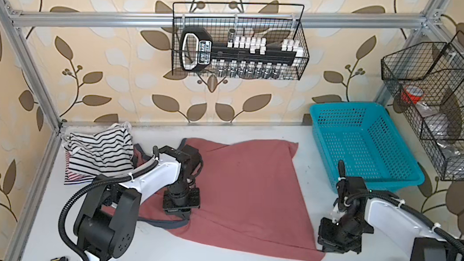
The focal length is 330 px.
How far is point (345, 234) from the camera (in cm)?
76.6
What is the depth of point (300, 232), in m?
0.956
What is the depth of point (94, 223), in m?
0.567
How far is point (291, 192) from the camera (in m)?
1.037
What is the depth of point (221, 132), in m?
1.224
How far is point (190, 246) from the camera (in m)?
0.935
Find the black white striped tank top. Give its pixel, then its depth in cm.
(94, 155), 105.0 cm
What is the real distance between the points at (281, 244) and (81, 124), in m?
0.829
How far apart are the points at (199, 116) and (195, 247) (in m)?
0.518
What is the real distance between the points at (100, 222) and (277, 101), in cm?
84.2
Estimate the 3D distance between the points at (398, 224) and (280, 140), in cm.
64.2
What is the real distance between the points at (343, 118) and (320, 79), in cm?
17.8
